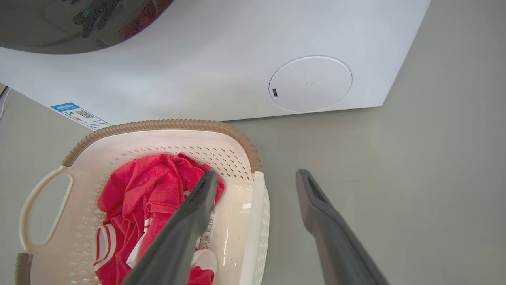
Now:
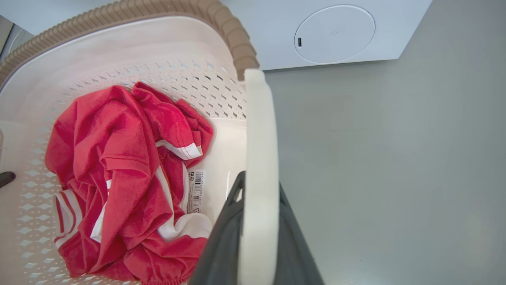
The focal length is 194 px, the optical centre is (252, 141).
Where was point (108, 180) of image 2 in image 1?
[146, 219]
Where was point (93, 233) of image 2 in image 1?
[128, 260]
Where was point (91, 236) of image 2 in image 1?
[127, 262]
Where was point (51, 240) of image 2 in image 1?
[90, 264]
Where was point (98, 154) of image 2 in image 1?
[144, 200]
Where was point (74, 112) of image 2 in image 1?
[130, 169]
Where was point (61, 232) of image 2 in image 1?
[97, 258]
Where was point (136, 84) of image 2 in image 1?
[178, 154]
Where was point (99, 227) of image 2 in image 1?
[135, 255]
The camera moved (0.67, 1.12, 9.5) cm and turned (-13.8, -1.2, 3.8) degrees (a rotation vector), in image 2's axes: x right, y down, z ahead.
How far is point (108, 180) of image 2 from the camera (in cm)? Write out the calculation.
Same point in image 1: (146, 219)
Lens distortion: small
With the camera's turn undone = (146, 219) rotated by (13.8, 1.2, -3.8) degrees = (161, 174)
Shift in x = 161 - 108 = 53 px
Pixels from centre = 161 - 252 = -91 px
Depth = (focal length * move right - pixels from centre * move ahead) / shift = (194 * 0.67 - (-91) * 9.5) / 53 = (129.98 - (-864.5)) / 53 = 994.48 / 53 = 18.8 cm
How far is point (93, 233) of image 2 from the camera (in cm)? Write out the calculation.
Same point in image 1: (128, 260)
Lens distortion: too large to triangulate
Depth by eye ~ 18.0 cm
